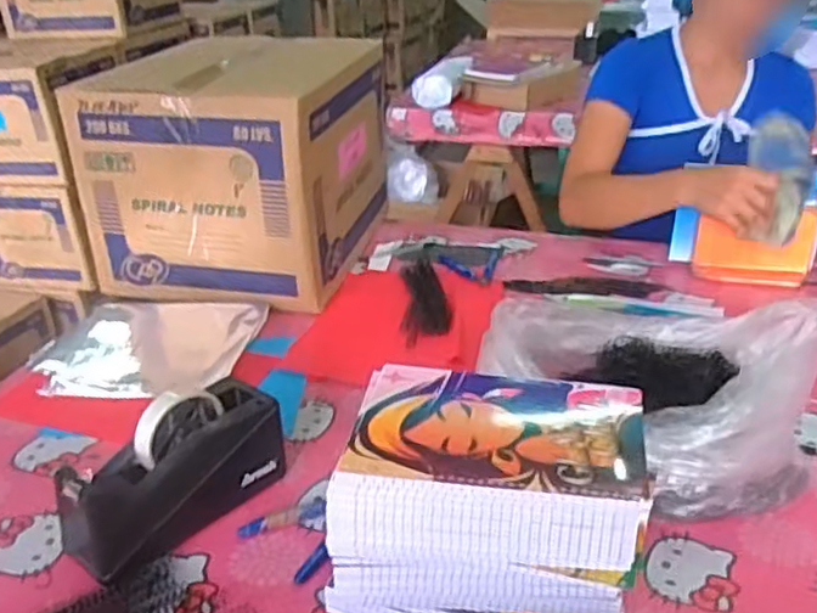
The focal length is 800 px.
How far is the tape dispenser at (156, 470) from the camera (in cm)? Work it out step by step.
Opposite edges: (61, 544), (277, 402)
Actual span ≈ 23.0 cm
Span in the image = √((277 − 61)² + (544 − 402)²) = 258 px
Distance from the camera = focal length × actual span / span in the image = 800 × 23.0 / 258 = 71.3 cm
